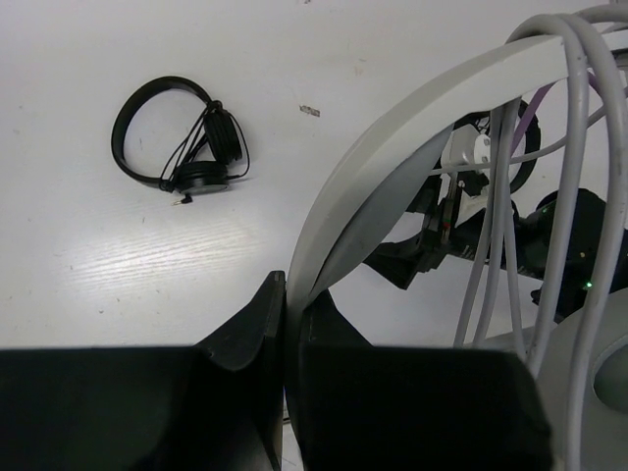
Input: How far from the camera would you say the headband seen at (x=392, y=147) is? Don't use digits.
Output: Nine centimetres
Input: camera to the surface at (x=249, y=457) distance pls
Don't use digits.
Output: Seven centimetres
Input: What depth would a depth sensor at the camera report for the surface at (x=63, y=283)? Don't use digits.
Output: Fifty centimetres
Input: Guess how far the surface at (x=111, y=127) is from the lens. Don't use digits.
Output: Fifty-one centimetres
Input: Would you say the surface at (x=570, y=78) or the surface at (x=365, y=321) is farther from the camera?
Output: The surface at (x=365, y=321)
Input: Next: the surface at (x=368, y=193) or the surface at (x=374, y=356), which is closer to the camera?
Output: The surface at (x=374, y=356)
Input: how far between the headband seen at (x=392, y=147) and the surface at (x=365, y=321)
Don't use digits.
Output: Forty-nine centimetres
Input: What's the 3D distance the surface at (x=63, y=283) to the surface at (x=368, y=193)? Don't use digits.
Output: Fifty-three centimetres
